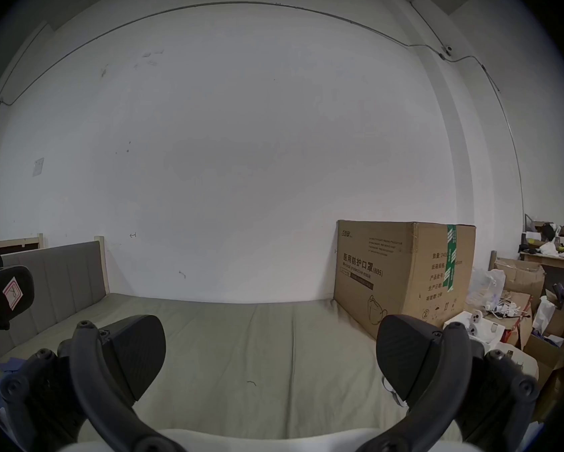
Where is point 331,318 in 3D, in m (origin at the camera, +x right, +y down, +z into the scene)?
(0.255, 0.461, 0.865)

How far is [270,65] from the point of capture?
102.6 cm

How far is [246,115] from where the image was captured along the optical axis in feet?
3.327

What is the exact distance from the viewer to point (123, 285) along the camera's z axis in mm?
906

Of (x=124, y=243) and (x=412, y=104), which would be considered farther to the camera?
(x=412, y=104)

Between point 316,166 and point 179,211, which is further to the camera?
point 316,166

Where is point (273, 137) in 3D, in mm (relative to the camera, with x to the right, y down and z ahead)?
(-47, -524, 1047)

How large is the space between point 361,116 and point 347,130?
190 millimetres

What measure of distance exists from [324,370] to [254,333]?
1.134ft

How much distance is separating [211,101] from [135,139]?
55.8 cm

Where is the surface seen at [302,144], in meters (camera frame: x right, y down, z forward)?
(0.126, -0.490, 1.077)

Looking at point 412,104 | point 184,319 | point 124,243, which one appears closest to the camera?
point 184,319

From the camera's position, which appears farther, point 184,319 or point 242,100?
point 242,100

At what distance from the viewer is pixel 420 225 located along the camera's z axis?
54.6 centimetres

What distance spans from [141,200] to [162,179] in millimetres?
186

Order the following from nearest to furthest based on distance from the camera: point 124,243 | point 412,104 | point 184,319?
1. point 184,319
2. point 124,243
3. point 412,104

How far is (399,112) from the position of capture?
1.204 meters

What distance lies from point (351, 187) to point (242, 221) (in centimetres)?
70.5

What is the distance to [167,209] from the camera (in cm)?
95.7

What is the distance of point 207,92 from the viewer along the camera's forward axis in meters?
0.965

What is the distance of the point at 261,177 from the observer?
3.424ft

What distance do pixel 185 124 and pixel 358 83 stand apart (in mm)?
1300

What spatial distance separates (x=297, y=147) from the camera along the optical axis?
1.073 m
